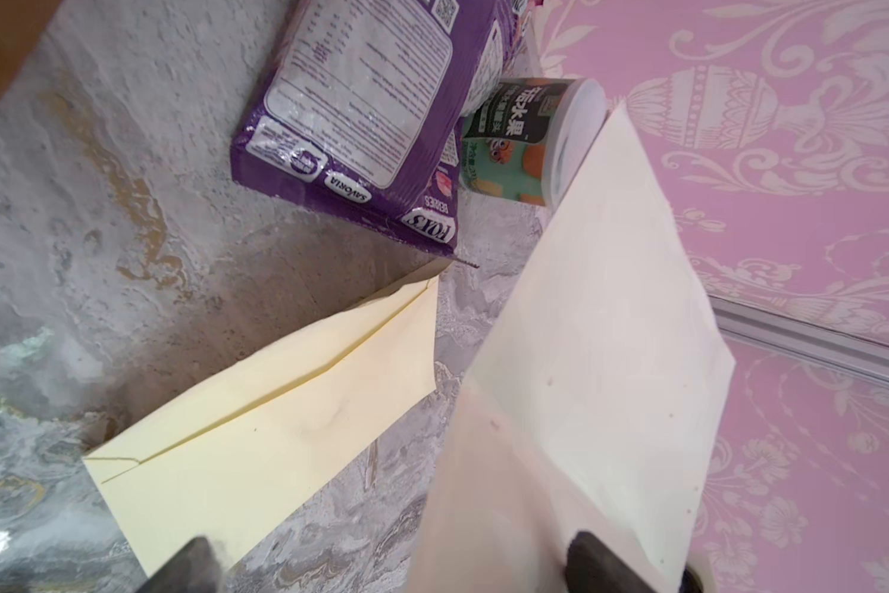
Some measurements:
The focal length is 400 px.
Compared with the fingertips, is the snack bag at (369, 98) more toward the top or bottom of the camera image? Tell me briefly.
The snack bag at (369, 98) is closer to the top edge than the fingertips.
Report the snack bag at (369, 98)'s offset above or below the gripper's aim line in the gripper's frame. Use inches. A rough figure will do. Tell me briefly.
You need 4 in up.
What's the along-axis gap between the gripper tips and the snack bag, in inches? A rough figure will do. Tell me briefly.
5 in from the fingertips.
